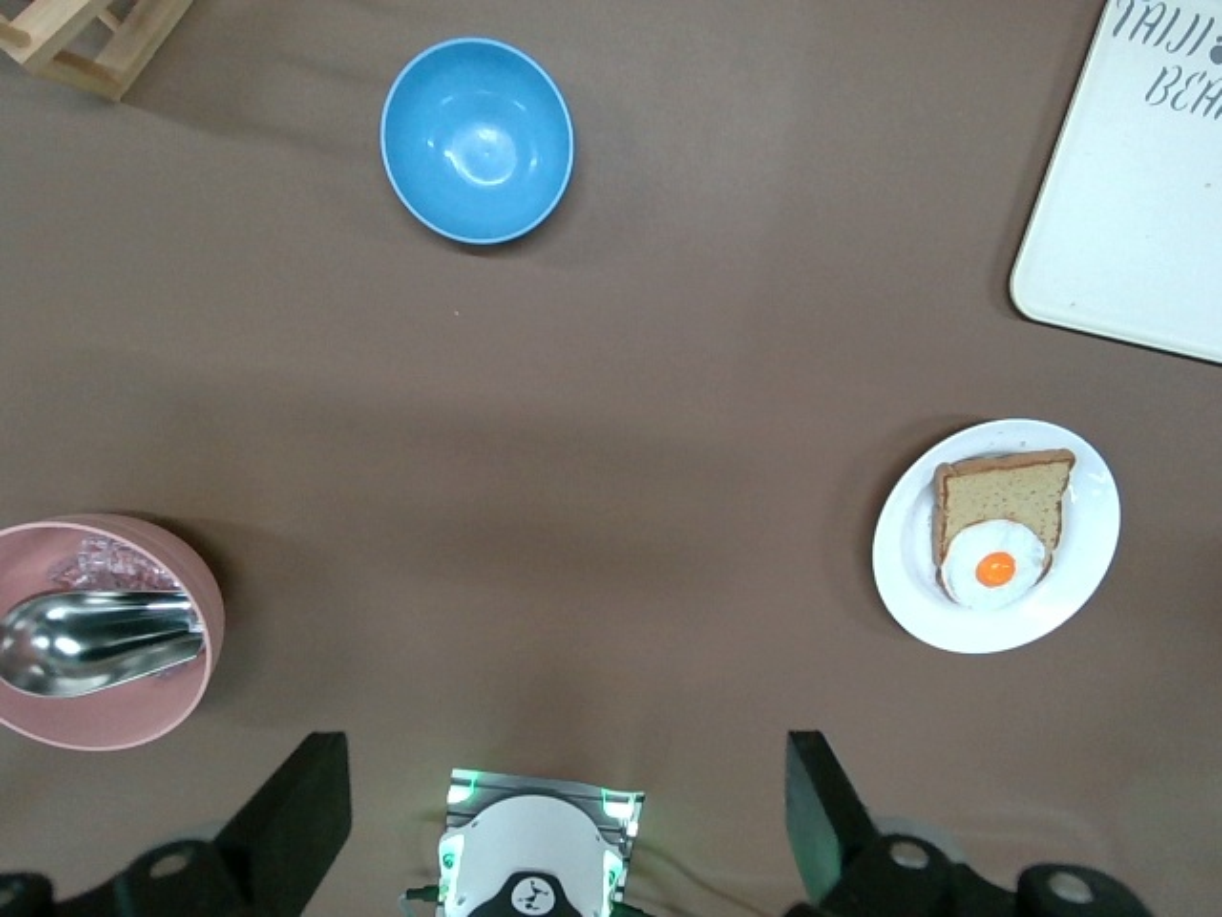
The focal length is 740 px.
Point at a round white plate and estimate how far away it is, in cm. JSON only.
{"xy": [905, 574], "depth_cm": 67.8}
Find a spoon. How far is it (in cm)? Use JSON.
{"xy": [69, 644], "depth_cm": 59.5}
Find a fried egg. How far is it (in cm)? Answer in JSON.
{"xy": [995, 558], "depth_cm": 65.5}
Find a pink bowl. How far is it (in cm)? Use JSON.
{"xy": [128, 715], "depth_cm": 61.4}
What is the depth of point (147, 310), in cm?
59.0
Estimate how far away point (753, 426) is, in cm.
64.4
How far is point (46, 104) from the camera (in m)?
0.545
